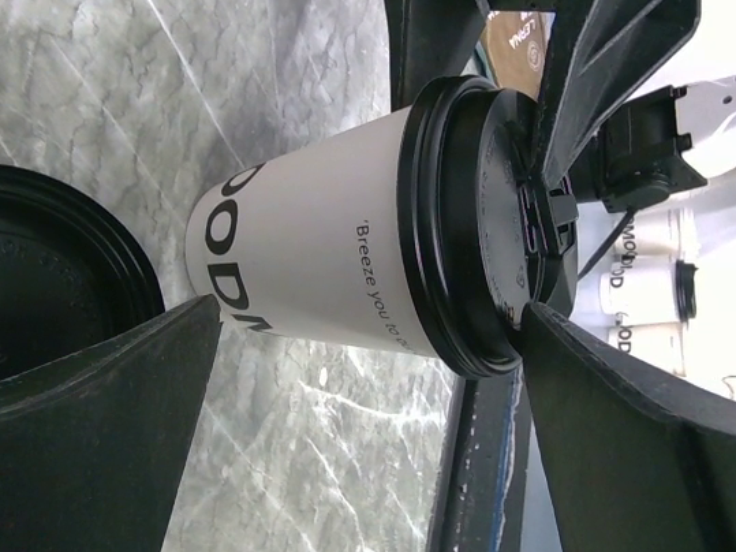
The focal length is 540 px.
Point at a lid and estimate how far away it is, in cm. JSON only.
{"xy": [474, 265], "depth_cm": 12.7}
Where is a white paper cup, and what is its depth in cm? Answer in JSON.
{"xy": [337, 242], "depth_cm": 14.5}
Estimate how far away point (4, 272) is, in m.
0.142
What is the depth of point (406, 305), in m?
0.137
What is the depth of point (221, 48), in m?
0.217
